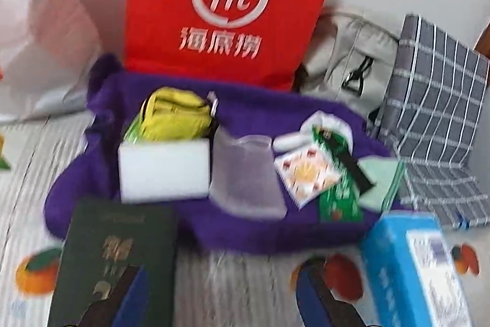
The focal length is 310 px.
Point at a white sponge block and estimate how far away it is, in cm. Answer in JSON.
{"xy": [164, 168], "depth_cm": 26.7}
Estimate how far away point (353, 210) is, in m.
0.327
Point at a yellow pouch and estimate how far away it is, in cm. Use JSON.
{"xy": [174, 115], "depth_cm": 27.1}
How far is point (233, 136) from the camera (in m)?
0.365
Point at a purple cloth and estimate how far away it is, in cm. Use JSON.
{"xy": [252, 227], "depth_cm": 25.9}
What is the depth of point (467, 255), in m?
0.345
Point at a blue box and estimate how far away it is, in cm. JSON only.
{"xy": [417, 278], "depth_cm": 23.4}
